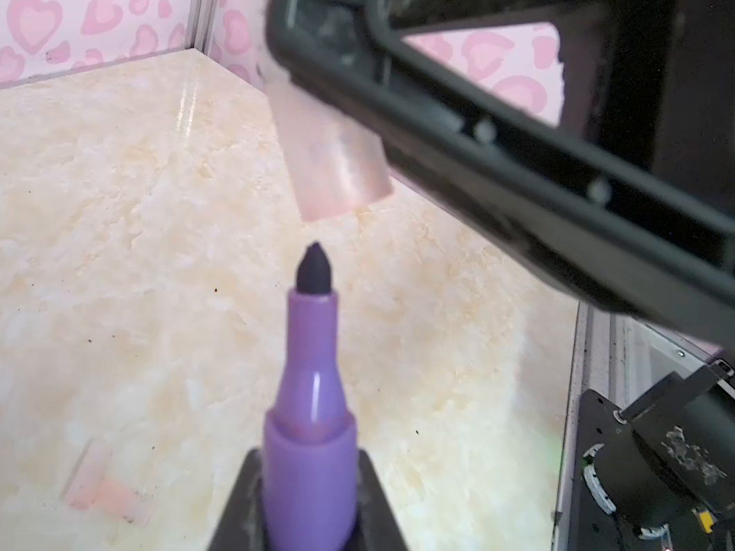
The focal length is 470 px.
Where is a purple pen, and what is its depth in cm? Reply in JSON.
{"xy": [310, 450], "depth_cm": 6.6}
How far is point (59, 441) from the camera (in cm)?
30.8
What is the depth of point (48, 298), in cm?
38.1
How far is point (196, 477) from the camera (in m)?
0.318
